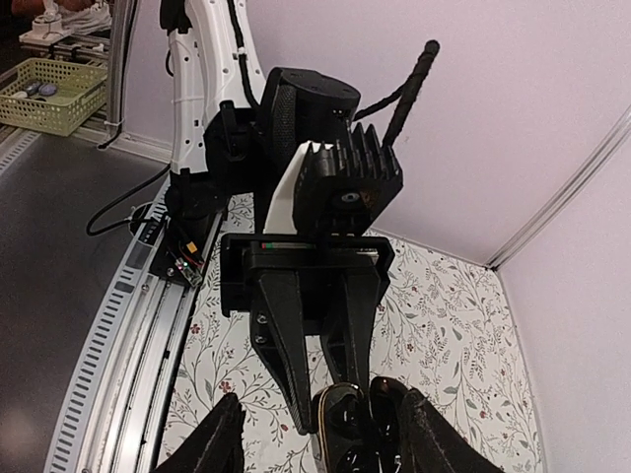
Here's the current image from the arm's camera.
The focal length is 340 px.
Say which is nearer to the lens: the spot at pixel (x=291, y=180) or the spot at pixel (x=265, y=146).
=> The spot at pixel (x=291, y=180)
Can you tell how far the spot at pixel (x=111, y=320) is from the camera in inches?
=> 15 in
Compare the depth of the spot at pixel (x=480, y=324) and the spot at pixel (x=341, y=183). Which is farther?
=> The spot at pixel (x=480, y=324)
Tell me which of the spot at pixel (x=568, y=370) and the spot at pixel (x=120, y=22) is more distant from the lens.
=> The spot at pixel (x=568, y=370)
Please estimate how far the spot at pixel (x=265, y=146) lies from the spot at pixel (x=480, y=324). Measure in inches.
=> 26 in
